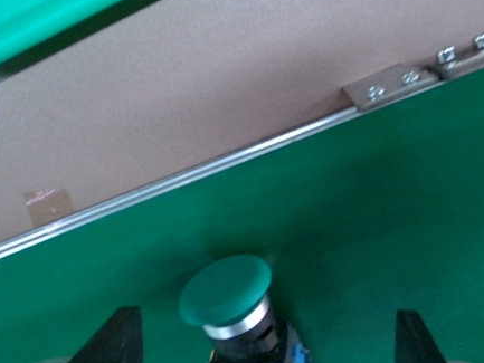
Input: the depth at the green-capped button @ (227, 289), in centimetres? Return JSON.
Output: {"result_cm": 18.1}
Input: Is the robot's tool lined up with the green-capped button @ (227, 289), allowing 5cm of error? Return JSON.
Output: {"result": true}
